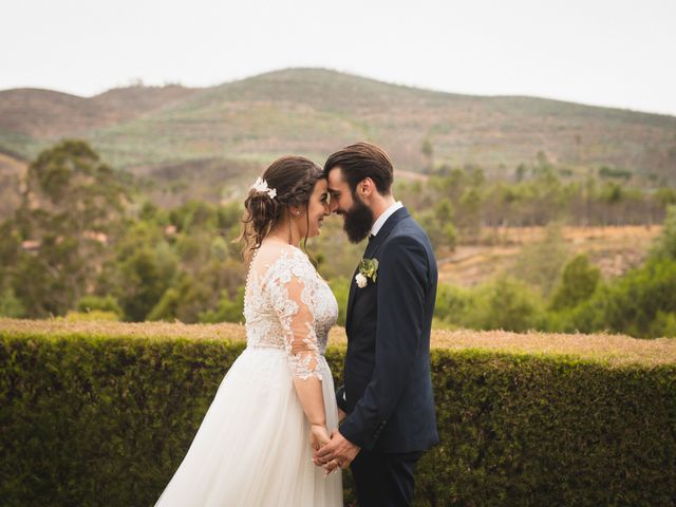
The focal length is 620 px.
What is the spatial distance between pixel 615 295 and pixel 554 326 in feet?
10.0

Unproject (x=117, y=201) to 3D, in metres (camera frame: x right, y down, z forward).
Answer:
(-12.89, -3.06, 36.12)

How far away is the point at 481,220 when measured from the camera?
56.4 meters

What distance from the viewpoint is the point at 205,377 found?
4.49 metres

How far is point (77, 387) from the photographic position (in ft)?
15.4

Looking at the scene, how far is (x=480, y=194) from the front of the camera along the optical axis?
179 ft

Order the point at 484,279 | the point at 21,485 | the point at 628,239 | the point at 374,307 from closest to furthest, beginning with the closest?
the point at 374,307 → the point at 21,485 → the point at 484,279 → the point at 628,239

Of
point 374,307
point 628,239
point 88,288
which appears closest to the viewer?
point 374,307

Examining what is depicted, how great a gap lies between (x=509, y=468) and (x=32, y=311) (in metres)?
33.3

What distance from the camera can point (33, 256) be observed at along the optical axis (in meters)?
33.9

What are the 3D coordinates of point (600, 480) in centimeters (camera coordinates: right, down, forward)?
(171, 148, 402)

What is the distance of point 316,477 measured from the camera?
307cm

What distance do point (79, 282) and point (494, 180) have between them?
4729cm

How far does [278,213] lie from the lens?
3188mm

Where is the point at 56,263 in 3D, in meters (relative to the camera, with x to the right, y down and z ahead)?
(-15.47, 0.55, 33.91)

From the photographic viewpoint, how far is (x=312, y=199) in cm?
316

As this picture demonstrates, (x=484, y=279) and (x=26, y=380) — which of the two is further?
(x=484, y=279)

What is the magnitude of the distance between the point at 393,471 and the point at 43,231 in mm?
35342

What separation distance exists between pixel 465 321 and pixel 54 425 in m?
17.6

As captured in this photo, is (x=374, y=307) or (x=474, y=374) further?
(x=474, y=374)

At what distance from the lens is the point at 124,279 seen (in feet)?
109

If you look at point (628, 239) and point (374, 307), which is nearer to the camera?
point (374, 307)

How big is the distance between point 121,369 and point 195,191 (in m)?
65.7
